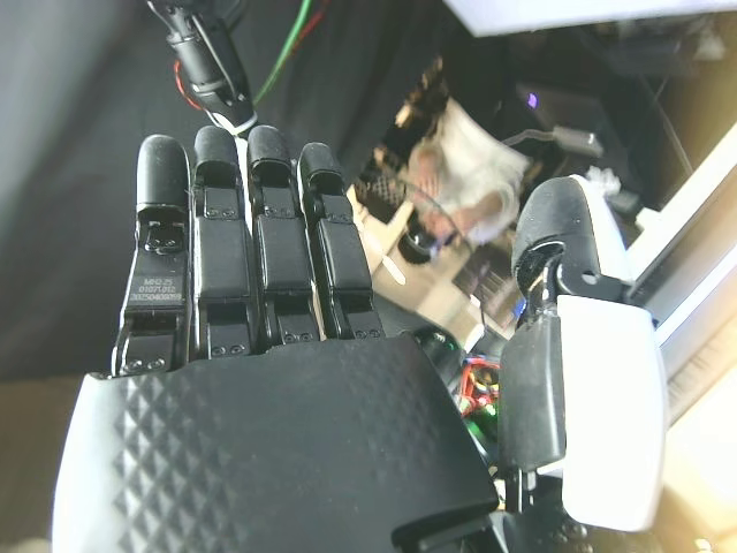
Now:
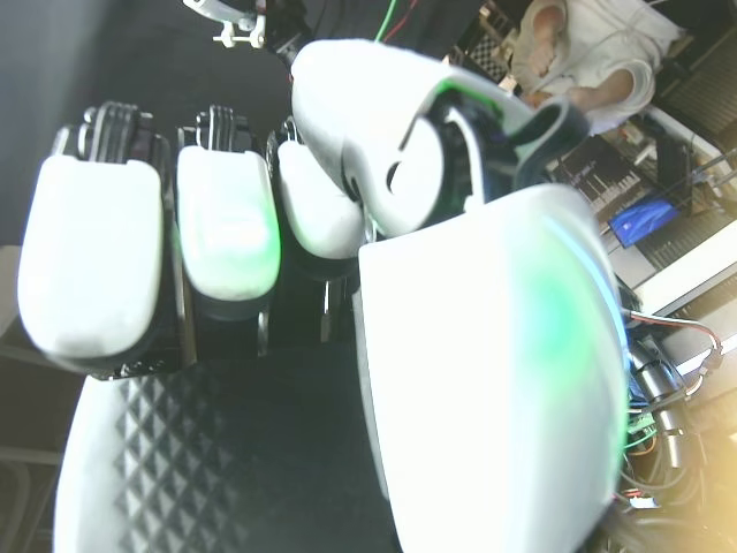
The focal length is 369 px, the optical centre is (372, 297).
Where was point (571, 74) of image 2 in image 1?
[454, 197]
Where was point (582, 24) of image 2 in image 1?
[455, 161]
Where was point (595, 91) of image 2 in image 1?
[475, 208]
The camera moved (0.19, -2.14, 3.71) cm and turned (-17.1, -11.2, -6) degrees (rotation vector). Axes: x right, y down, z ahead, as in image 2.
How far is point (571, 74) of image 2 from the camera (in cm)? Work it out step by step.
Match in image 1: (454, 197)
Lens distortion: too large to triangulate
Depth ≈ 111.9 cm
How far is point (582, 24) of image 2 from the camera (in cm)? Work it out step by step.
Match in image 1: (455, 161)
Lens distortion: too large to triangulate
Depth ≈ 105.2 cm
